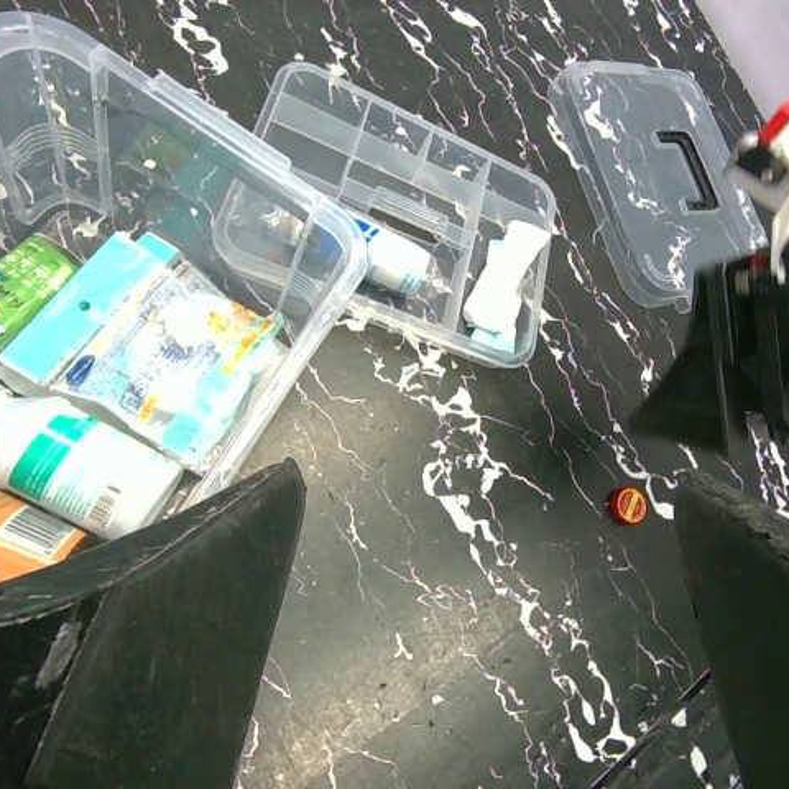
**Question:** Does the left side of the frame lie nearer to the green carton at column 20, row 288 than the right side does?
**Answer:** yes

**Question:** In a left-right flipped copy of this image, is the white tube at column 398, row 260 to the left or right of the gripper?
**Answer:** right

**Question:** In image coordinates where x increases rightward, what sign, positive or negative, does the horizontal displacement from the white bottle at column 61, row 461 to the white tube at column 398, row 260 have?
**Answer:** positive

**Question:** A time-of-flight sensor at the camera times light round trips. Which gives the longer round trip: the white bottle at column 61, row 461 or the white tube at column 398, row 260?
**Answer:** the white tube

**Question:** If you crop this photo a little at a time from the bottom edge, which of the white tube at column 398, row 260 or the white bottle at column 61, row 461 gets cut off first?
**Answer:** the white bottle

**Question:** If a radar at the camera scanned the scene, which of the white bottle at column 61, row 461 or the white tube at column 398, row 260 would give the shorter echo delay?
**Answer:** the white bottle

